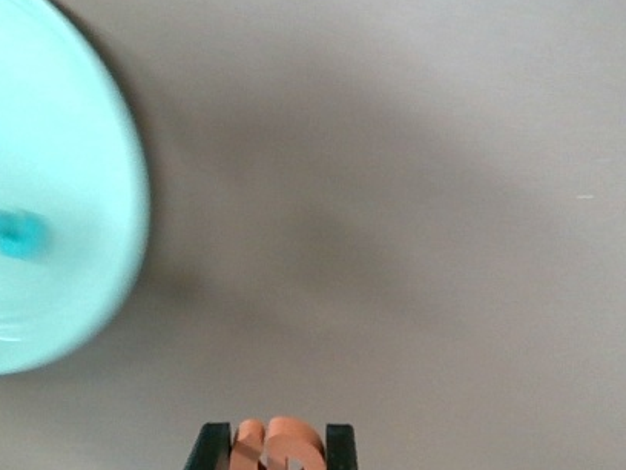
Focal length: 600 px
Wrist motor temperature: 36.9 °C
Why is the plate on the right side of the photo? The plate is actually on the left side of the photo.
From where this photo was taken, how far away is the green plate at [111, 151], in centimeters? about 25.1 cm
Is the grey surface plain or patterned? Plain, with soft shadows
depth from camera for the spot at [62, 129]
(in centimeters) about 26.2 cm
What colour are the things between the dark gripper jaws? Orange
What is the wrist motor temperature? 36.9 °C
the spot at [520, 218] further than 13 cm from cam
(yes/no) yes
Give me the range from the camera to the spot at [207, 8]. (in centimeters) about 24.5 cm
